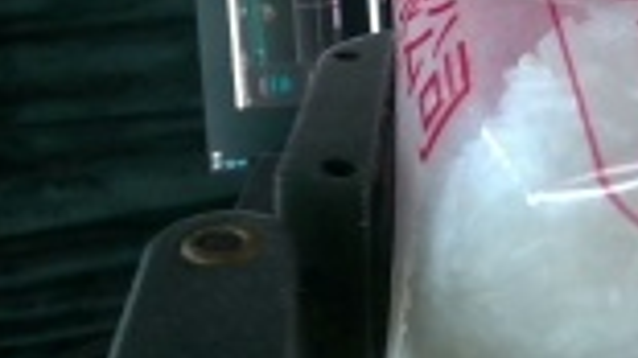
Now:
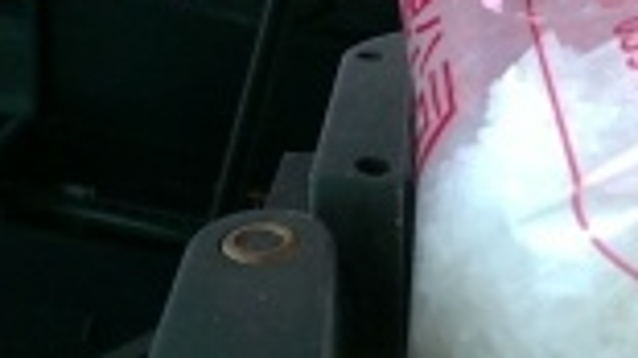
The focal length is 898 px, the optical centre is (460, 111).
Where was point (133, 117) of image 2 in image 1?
hidden
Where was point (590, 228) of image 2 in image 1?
moved
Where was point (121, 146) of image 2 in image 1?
hidden
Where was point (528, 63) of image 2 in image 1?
moved
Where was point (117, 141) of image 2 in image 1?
hidden
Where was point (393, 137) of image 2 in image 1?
on the gripper
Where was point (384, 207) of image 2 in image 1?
on the gripper
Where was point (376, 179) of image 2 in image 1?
on the gripper
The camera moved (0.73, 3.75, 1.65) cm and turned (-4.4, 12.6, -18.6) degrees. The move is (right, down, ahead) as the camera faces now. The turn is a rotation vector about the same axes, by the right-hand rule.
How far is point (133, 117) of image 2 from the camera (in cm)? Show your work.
In image 1: hidden, so can't triangulate
Depth ≈ 166.1 cm
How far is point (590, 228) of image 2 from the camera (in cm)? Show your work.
In image 1: it moved, so can't triangulate
Depth ≈ 7.0 cm
